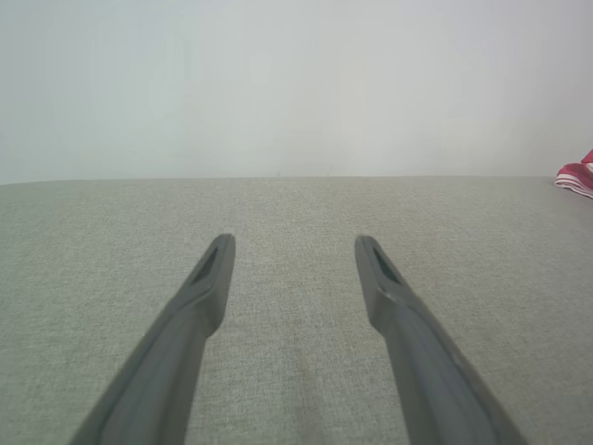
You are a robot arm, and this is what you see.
range the surface at [210, 194] to the pale wall seen at [283, 86] (m) = 0.28
the pale wall seen at [283, 86] observed depth (m) = 0.52
farther from camera (the surface at [563, 290] vs the surface at [138, 156]) = surface at [138, 156]
the surface at [243, 382] depth estimate (m) = 0.16
depth to the surface at [210, 194] (m) = 0.33
the surface at [262, 389]/the surface at [226, 29] farther from lens = surface at [226, 29]
the surface at [234, 89] depth (m) = 0.50
